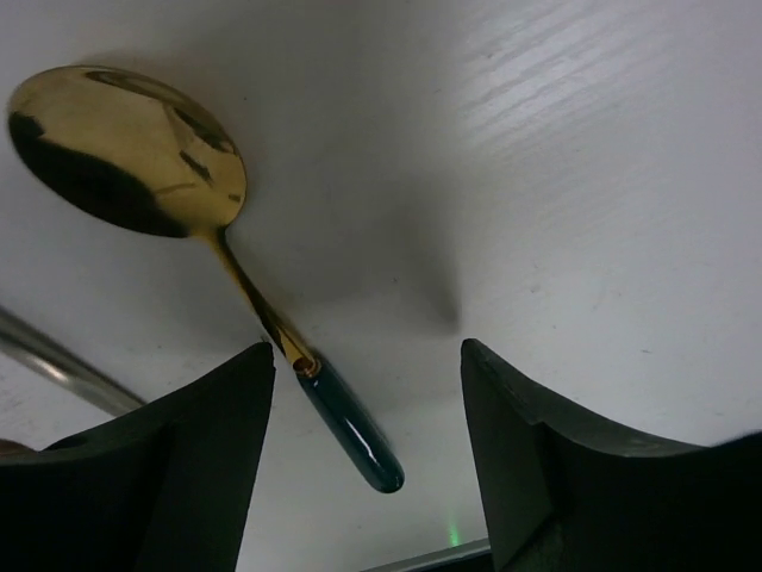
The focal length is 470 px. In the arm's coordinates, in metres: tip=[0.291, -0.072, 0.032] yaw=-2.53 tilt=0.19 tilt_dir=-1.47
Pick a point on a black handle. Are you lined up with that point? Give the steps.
Black handle: pixel (345, 416)
Where the gripper would land: (365, 335)
Error right in the image: about -0.009 m
Error up in the image: about -0.033 m
Image right, in the arm's axes = (cos(yaw), sin(yaw)) = (cos(-2.53), sin(-2.53)) = (-0.819, -0.574)
Image up, in the arm's axes = (-sin(yaw), cos(yaw)) = (0.574, -0.819)
Move = error right * image right + error up * image up = -0.009 * (-0.819, -0.574) + (-0.033) * (0.574, -0.819) = (-0.012, 0.032) m
Target = tip + move = (0.291, -0.072) + (-0.012, 0.032) = (0.279, -0.040) m
Distance to move = sqrt((-0.012)^2 + 0.032^2) = 0.034 m
Lined up (within 0.02 m)? 0.034 >= 0.02, so no
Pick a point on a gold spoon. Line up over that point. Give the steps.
Gold spoon: pixel (114, 140)
Where the gripper would land: (365, 335)
Error right in the image: about -0.049 m
Error up in the image: about 0.073 m
Image right, in the arm's axes = (cos(yaw), sin(yaw)) = (cos(-2.53), sin(-2.53)) = (-0.819, -0.574)
Image up, in the arm's axes = (-sin(yaw), cos(yaw)) = (0.574, -0.819)
Move = error right * image right + error up * image up = -0.049 * (-0.819, -0.574) + 0.073 * (0.574, -0.819) = (0.082, -0.032) m
Target = tip + move = (0.291, -0.072) + (0.082, -0.032) = (0.373, -0.104) m
Distance to move = sqrt(0.082^2 + (-0.032)^2) = 0.088 m
Lined up to begin with (within 0.02 m)? 0.088 >= 0.02, so no
